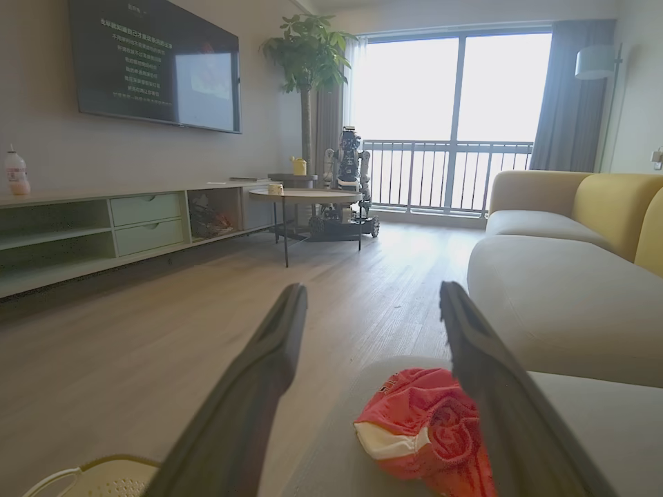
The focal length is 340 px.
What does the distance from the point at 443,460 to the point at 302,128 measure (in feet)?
11.250

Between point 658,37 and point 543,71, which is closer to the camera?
point 658,37

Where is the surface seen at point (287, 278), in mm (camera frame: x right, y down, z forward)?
(-261, 180, 2088)

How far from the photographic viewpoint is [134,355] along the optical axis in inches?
51.98

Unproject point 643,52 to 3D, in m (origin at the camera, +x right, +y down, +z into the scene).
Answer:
(2.204, -1.395, 2.054)

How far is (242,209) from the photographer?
251.6cm

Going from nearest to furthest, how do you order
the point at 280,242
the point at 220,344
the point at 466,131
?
the point at 220,344 < the point at 280,242 < the point at 466,131

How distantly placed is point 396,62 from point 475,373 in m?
4.233

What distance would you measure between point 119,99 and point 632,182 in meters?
2.728

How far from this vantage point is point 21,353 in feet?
4.402

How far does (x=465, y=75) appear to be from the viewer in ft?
11.207

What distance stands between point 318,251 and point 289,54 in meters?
1.810

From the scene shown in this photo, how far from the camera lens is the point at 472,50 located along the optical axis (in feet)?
10.914

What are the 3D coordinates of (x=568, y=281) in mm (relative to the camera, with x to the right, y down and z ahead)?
(686, 97, 912)

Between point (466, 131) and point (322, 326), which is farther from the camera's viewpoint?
point (466, 131)

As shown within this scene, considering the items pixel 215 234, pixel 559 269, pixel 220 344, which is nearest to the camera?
pixel 559 269

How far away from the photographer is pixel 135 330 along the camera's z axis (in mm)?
1498

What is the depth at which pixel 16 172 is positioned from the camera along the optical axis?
145.7cm

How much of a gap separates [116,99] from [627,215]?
2706 millimetres

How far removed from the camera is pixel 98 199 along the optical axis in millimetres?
1745

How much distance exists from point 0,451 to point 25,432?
2.71 inches

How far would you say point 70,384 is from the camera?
1.160 meters

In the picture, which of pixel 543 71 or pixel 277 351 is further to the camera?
pixel 543 71
